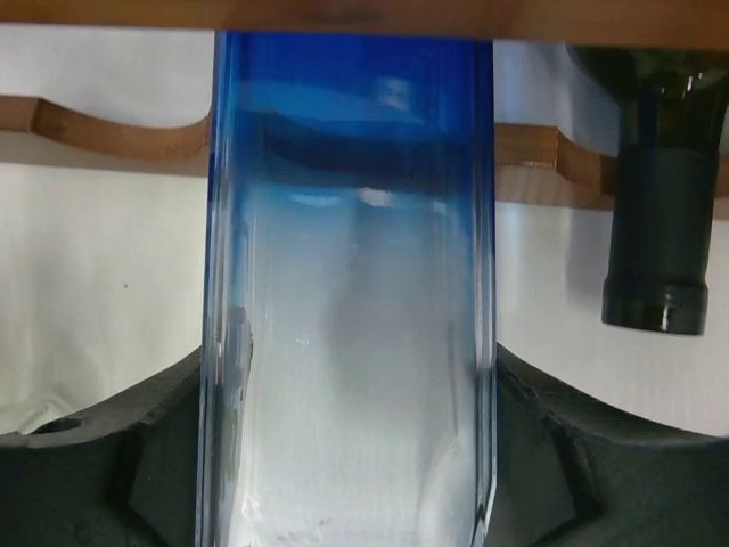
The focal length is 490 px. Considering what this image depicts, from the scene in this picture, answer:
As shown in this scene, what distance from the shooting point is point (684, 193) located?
15.6 cm

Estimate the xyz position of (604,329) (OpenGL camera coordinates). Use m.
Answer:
(0.094, -0.022, -0.193)

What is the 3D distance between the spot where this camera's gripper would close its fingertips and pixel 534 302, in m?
0.087

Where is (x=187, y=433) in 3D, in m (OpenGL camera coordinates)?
(-0.033, -0.030, -0.090)

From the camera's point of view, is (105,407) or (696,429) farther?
(696,429)

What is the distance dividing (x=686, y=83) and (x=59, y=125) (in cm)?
22.6

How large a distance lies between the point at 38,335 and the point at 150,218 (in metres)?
0.074

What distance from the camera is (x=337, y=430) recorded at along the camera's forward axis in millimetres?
105

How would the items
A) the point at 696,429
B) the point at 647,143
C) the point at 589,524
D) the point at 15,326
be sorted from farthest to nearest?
the point at 15,326 → the point at 696,429 → the point at 647,143 → the point at 589,524

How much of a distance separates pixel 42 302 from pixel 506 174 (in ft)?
0.684

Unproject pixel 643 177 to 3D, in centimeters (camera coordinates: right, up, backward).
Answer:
(9.0, 3.1, -16.0)

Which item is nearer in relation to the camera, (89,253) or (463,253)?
(463,253)

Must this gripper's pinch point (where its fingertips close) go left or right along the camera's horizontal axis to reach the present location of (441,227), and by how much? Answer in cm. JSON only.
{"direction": "right", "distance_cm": 2.1}

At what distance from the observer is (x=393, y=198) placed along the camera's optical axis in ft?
0.359

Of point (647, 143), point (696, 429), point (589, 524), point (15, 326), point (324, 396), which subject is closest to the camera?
point (589, 524)

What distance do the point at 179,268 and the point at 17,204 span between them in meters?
0.089

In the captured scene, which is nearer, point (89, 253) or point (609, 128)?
point (609, 128)

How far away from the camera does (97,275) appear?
220mm

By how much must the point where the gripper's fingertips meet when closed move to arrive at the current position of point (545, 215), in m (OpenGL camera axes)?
(0.077, 0.041, -0.052)

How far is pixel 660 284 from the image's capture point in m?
0.155

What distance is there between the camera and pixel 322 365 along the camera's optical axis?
10.7 centimetres

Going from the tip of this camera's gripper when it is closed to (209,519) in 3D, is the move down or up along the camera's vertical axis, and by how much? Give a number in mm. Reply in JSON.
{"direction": "down", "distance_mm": 35}

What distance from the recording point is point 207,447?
4.13 inches

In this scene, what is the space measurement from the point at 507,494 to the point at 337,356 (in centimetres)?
4.3

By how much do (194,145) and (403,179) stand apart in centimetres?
12.1

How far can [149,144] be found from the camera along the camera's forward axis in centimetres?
20.3

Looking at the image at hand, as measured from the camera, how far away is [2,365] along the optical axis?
22.0 cm
